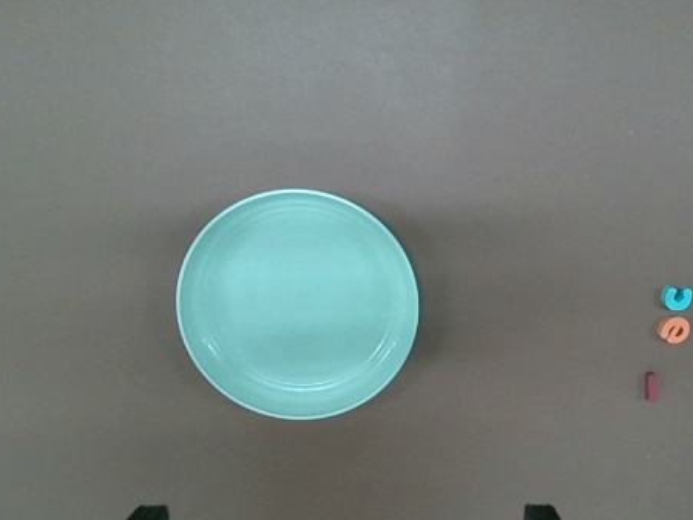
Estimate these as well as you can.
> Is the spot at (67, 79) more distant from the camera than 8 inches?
yes
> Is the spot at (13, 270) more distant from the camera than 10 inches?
yes
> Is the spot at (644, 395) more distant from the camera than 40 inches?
no
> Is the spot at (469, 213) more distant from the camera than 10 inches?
yes
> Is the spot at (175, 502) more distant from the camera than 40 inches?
no
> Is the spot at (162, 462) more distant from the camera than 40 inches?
no
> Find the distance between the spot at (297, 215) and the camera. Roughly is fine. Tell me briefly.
Somewhere near 19 inches.
